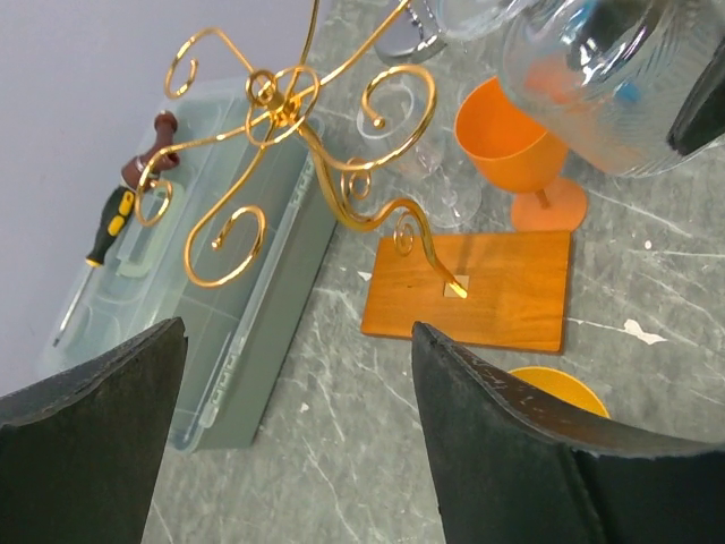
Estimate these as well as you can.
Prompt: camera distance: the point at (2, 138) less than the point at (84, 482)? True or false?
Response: False

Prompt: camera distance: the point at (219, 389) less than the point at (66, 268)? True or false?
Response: True

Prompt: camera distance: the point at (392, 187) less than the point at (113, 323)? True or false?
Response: False

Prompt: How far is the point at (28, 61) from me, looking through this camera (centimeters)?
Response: 52.5

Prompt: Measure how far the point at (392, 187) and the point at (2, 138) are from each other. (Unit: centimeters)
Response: 46.8

